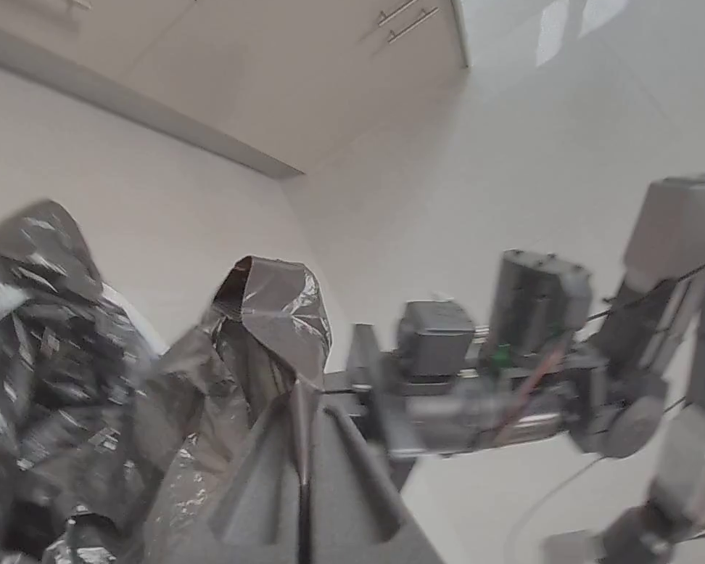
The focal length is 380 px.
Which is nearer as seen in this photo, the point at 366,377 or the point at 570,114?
the point at 366,377

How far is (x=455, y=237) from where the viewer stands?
112.5 cm

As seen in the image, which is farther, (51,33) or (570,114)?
(570,114)

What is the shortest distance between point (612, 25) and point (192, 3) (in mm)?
1226

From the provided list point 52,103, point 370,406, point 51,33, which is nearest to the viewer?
point 370,406

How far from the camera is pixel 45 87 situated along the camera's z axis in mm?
503

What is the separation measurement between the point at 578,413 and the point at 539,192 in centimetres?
94.5

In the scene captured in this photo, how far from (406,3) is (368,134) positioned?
1.705ft

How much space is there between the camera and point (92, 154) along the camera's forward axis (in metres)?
0.573

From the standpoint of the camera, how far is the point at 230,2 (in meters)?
0.513

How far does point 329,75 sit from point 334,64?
0.038 metres

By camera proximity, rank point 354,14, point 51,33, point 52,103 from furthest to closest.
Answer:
point 354,14
point 52,103
point 51,33

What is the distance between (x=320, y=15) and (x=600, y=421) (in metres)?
0.784

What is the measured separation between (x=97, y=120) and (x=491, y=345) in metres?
0.804

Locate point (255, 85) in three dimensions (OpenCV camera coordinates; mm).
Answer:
(-213, -439, 749)

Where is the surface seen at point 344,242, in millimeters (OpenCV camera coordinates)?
(-27, -129, 1255)

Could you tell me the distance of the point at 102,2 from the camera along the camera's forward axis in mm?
391

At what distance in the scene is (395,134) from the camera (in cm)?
117.1

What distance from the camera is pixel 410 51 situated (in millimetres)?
883

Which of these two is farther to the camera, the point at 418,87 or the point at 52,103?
the point at 418,87

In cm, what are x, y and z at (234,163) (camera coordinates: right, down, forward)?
(-36.7, -36.5, 109.6)

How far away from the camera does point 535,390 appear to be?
225mm

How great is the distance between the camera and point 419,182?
3.782 feet
